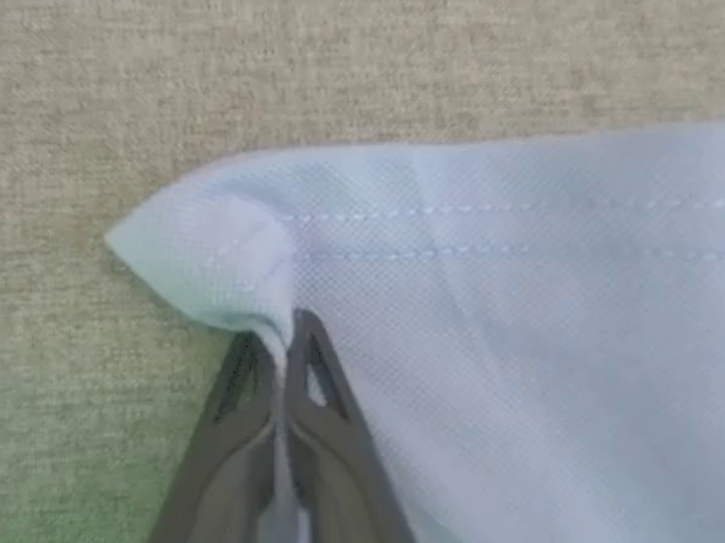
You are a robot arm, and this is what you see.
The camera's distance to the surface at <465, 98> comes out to 10.3cm.
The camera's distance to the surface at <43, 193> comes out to 8.6cm.
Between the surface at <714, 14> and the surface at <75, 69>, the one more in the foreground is the surface at <75, 69>.
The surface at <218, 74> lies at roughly 9.5cm from the camera.
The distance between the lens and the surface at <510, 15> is 10.7cm.
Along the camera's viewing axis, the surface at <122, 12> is 9.3cm out.
